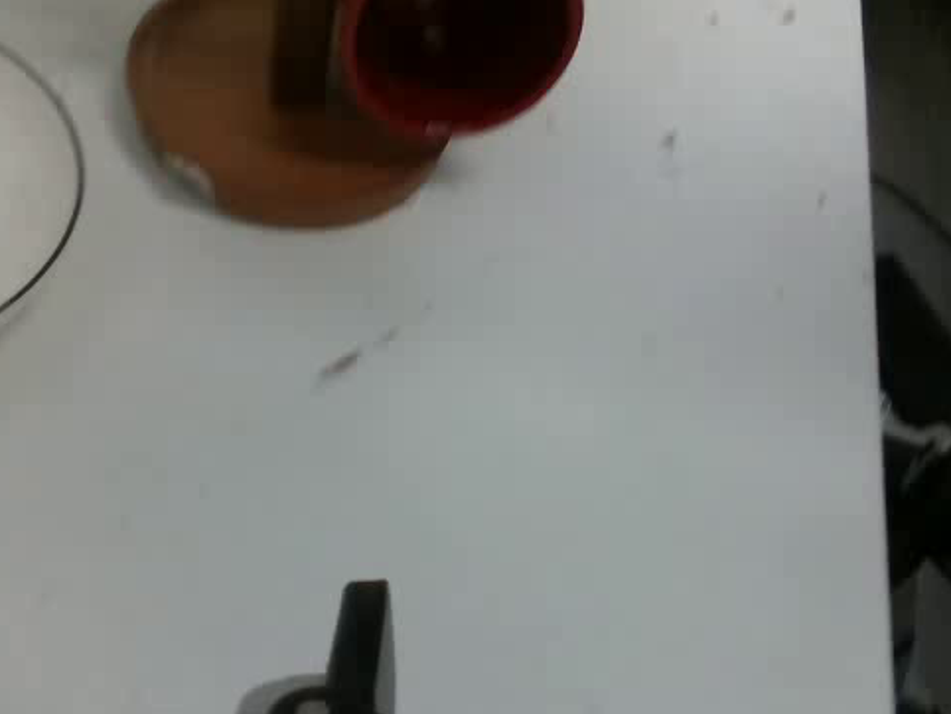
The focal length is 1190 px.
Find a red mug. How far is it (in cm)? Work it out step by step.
Position in the image: (440, 68)
Edge pixels: (342, 67), (567, 67)
Apparent size = 567 - 342 = 225 px
Physical size ≈ 8.8 cm
Depth = focal length · physical size / apparent size = 1190 · 8.8 / 225 = 46.5 cm
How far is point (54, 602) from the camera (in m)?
0.391
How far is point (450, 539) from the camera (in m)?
0.435
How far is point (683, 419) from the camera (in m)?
0.488
